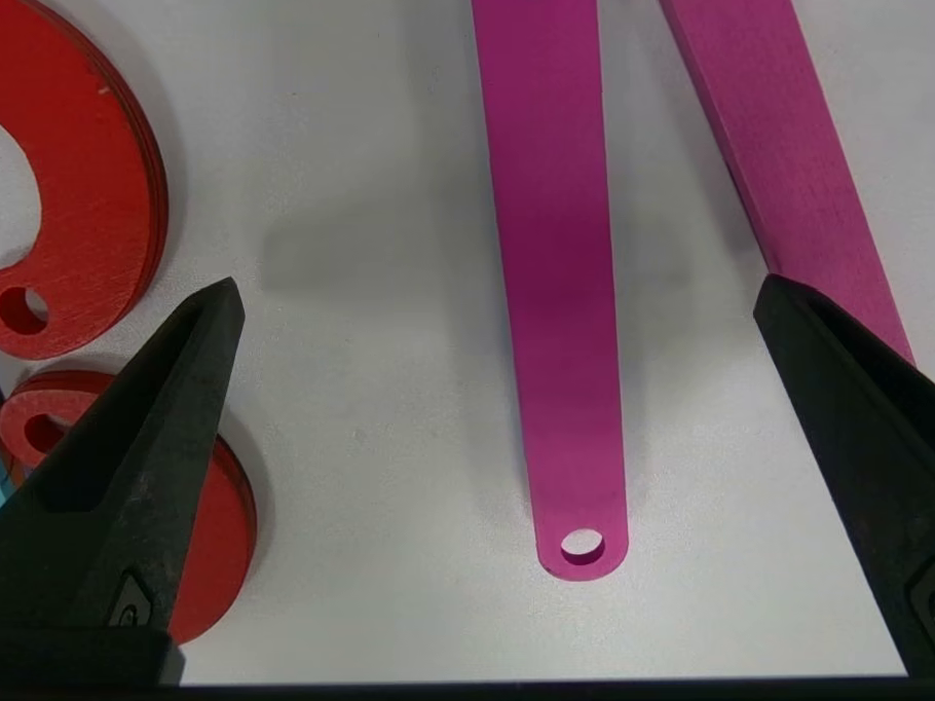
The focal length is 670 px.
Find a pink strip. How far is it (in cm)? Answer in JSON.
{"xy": [535, 29], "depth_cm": 10.8}
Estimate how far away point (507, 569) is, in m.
0.16
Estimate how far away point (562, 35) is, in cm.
10.8
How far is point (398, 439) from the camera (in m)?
0.15
